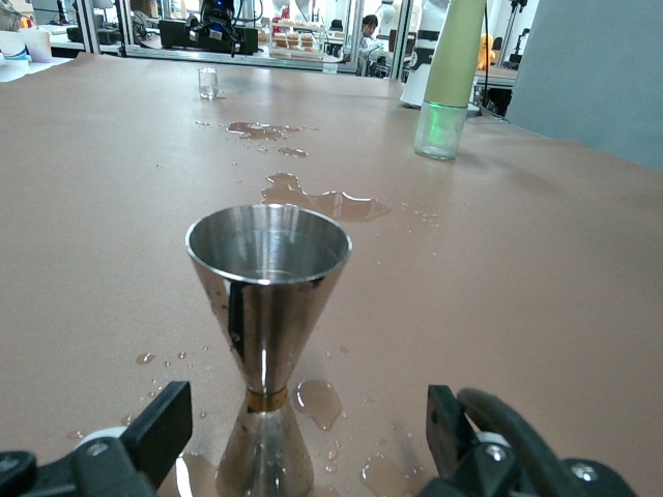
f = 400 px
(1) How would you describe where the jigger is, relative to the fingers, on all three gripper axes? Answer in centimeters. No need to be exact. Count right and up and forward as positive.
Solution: [-1, +6, -2]
